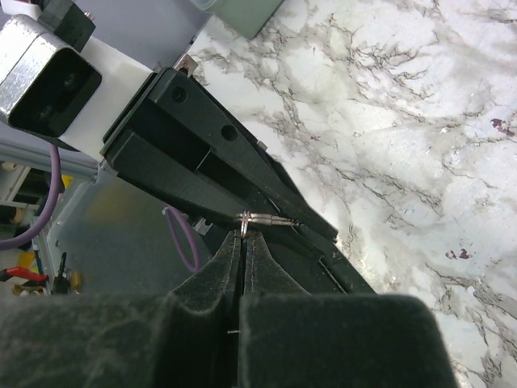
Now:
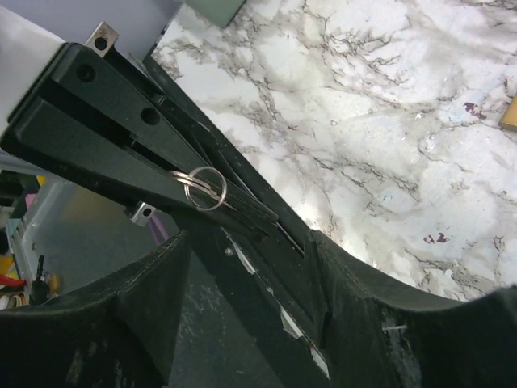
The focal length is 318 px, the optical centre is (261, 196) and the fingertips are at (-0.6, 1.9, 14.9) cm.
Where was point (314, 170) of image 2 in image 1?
[335, 181]
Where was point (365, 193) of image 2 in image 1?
[386, 205]
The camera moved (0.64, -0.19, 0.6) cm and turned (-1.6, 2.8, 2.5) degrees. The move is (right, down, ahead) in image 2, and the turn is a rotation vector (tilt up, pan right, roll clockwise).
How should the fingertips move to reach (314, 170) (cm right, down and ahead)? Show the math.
Match in image 1: (335, 181)
Lens distortion: small
Without the rotation = (335, 181) rotated by (1.6, -2.8, -2.5) degrees = (318, 169)
Parallax in x = 318 - 314 = 4 px, too small to triangulate
Depth by eye ≈ 39.7 cm
Right of the camera = (x - centre x) · depth / focal length = (314 - 261) · 39.7 / 318 = 6.6 cm
Down from the camera = (y - centre y) · depth / focal length = (170 - 196) · 39.7 / 318 = -3.2 cm
From the fingertips = (right, down, depth) - fingertips = (6.6, -3.2, 39.7) - (-0.6, 1.9, 14.9) = (7.2, -5.1, 24.8) cm
Is that point where the fingertips would close? no
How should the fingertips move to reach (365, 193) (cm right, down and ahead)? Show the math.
Match in image 1: (386, 205)
Lens distortion: small
Without the rotation = (386, 205) rotated by (1.6, -2.8, -2.5) degrees = (368, 191)
Parallax in x = 368 - 365 = 3 px, too small to triangulate
Depth by eye ≈ 36.0 cm
Right of the camera = (x - centre x) · depth / focal length = (365 - 261) · 36.0 / 318 = 11.8 cm
Down from the camera = (y - centre y) · depth / focal length = (193 - 196) · 36.0 / 318 = -0.3 cm
From the fingertips = (right, down, depth) - fingertips = (11.8, -0.3, 36.0) - (-0.6, 1.9, 14.9) = (12.4, -2.2, 21.1) cm
Is that point where the fingertips would close? no
